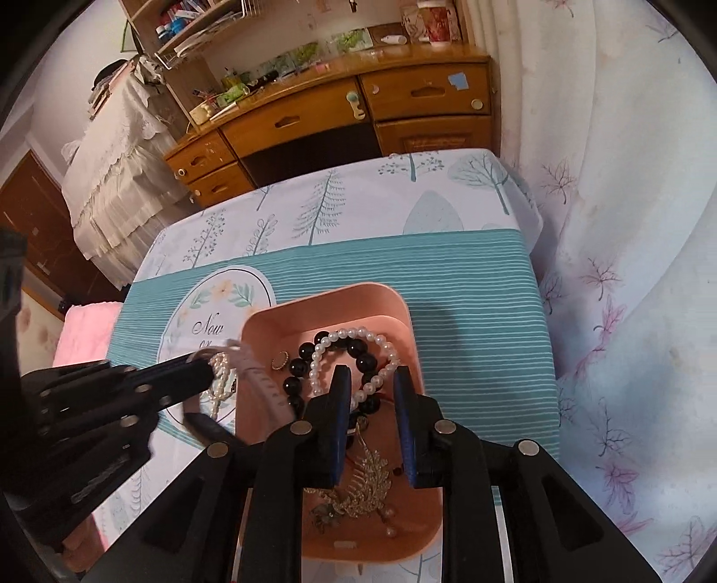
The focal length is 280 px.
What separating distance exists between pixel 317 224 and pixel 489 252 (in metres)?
0.191

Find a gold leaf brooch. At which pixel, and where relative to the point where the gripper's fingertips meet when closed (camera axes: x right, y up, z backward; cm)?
(372, 482), offset (0.0, -7.1, -1.7)

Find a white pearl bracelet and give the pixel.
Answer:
(359, 334)

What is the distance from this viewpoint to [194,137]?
68.8 cm

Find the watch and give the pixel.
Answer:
(265,386)

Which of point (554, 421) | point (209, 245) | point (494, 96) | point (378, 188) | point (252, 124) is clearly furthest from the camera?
point (252, 124)

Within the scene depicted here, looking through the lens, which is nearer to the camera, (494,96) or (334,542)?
(334,542)

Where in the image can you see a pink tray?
(402, 310)

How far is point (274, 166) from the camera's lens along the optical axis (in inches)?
32.39

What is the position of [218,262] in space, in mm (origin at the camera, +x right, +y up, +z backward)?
(-207, 64, -330)

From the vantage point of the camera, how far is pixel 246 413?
17.2cm

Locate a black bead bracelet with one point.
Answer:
[363, 359]

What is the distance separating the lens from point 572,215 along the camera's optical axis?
0.278 meters

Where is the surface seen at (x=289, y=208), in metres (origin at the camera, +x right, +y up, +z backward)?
(-0.107, 0.134, -0.338)

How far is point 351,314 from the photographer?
0.217 meters

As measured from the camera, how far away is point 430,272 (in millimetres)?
231

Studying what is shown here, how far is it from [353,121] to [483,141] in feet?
1.243

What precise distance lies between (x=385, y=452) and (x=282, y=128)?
0.882 m

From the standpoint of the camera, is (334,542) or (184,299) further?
(184,299)

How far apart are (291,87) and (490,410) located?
86.6cm

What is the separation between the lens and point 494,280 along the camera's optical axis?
0.694 feet

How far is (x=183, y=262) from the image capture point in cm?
36.6
